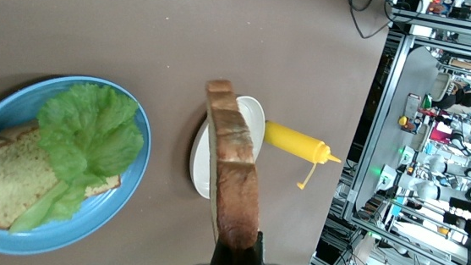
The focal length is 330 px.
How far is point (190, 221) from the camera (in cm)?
62.8
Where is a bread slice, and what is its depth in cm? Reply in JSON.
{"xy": [19, 173], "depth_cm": 32.1}
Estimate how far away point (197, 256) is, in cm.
69.6
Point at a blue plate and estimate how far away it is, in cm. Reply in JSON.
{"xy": [19, 107], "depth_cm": 31.2}
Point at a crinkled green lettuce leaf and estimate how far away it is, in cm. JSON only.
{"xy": [91, 140], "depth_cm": 36.2}
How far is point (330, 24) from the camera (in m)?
0.870
